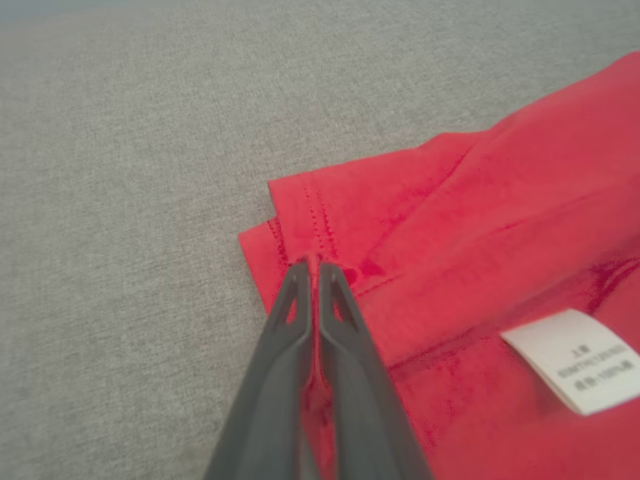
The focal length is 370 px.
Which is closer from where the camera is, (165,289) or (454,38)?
(165,289)

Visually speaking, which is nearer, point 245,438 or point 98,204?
point 245,438

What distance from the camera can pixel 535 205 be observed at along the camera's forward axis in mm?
121

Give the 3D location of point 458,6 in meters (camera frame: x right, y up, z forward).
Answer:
(0.090, 0.151, 0.234)

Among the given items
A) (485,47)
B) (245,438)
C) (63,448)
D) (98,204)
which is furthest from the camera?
(485,47)

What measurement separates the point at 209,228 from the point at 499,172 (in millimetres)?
110

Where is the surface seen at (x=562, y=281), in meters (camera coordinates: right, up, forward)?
(0.076, -0.013, 0.117)

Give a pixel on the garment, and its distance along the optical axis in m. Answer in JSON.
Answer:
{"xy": [518, 210], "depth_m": 0.120}

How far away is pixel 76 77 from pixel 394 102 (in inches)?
7.26

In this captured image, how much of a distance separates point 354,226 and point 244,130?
0.081 metres

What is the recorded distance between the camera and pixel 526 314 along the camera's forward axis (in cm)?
11.6

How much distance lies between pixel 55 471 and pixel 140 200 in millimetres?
98

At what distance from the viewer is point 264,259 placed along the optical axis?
0.136 meters

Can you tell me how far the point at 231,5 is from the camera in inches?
10.02

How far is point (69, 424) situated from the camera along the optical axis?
0.386 ft

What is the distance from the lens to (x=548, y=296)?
118 mm

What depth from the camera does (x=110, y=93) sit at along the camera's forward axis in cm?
20.0

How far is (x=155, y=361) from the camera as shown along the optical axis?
12.6 centimetres
